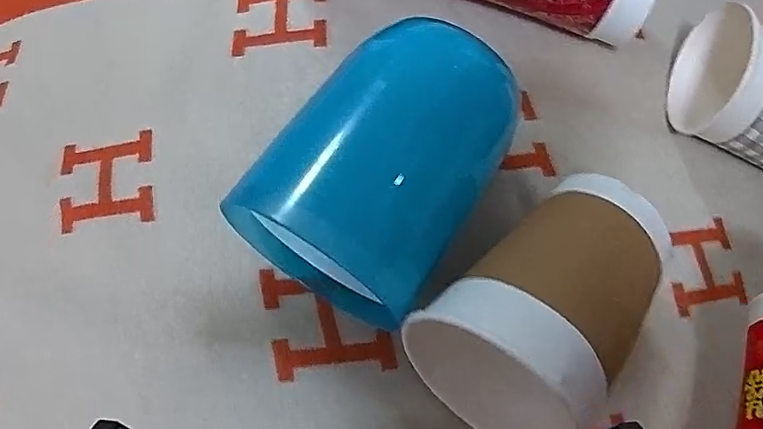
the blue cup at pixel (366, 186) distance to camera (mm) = 158
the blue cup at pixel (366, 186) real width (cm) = 6.3
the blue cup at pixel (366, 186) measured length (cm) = 11.0
